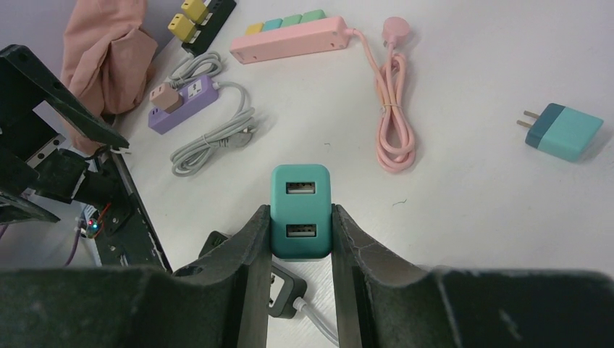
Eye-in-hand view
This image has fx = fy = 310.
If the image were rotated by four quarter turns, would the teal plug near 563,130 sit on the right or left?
right

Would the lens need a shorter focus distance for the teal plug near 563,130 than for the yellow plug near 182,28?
yes

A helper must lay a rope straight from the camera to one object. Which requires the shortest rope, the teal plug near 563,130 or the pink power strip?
the teal plug

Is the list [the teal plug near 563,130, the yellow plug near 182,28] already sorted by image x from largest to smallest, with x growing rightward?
yes

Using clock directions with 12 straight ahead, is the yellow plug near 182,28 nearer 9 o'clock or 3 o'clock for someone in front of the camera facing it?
3 o'clock

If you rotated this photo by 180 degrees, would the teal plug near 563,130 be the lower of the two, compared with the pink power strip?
no

